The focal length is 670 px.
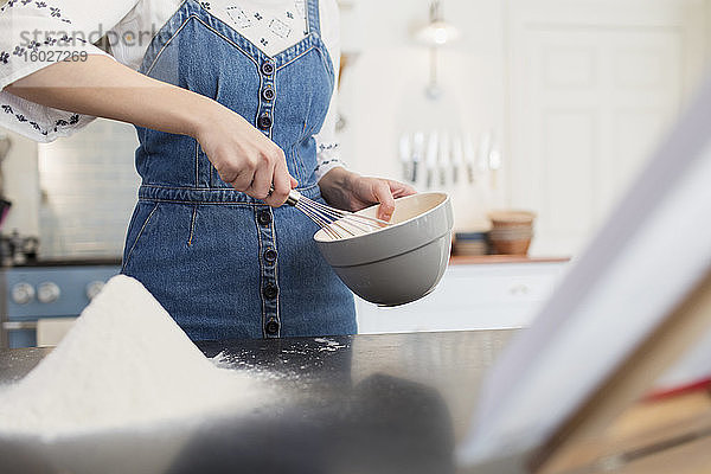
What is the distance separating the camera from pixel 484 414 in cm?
21

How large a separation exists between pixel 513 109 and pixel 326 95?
1999 mm

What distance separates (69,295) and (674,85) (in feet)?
8.29

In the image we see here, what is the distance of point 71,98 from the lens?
0.64 m

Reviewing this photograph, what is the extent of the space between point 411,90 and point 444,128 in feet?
0.67

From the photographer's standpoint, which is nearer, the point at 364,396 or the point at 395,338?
the point at 364,396

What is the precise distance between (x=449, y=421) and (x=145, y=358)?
196mm

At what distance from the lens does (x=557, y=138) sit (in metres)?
2.80

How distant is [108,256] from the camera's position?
231 cm

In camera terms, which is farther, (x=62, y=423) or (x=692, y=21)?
(x=692, y=21)

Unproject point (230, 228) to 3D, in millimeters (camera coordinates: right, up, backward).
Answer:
(-148, 11, -794)

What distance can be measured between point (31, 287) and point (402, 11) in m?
1.71

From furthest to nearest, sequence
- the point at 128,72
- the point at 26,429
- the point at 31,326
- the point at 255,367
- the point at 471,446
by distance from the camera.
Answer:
1. the point at 31,326
2. the point at 128,72
3. the point at 255,367
4. the point at 26,429
5. the point at 471,446

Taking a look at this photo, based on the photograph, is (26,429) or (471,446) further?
(26,429)

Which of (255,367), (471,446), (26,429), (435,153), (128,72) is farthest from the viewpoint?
(435,153)

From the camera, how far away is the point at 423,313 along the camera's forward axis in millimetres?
2186

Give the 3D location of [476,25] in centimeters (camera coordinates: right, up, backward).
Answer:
(50, 86, -273)

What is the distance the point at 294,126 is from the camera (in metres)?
0.86

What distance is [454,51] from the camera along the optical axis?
2.72 metres

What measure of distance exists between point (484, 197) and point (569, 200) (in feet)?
1.22

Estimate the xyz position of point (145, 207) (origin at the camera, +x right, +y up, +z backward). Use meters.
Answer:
(-0.26, 0.04, -0.82)

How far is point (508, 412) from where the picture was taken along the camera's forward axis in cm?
20

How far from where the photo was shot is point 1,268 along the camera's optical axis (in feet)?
6.09
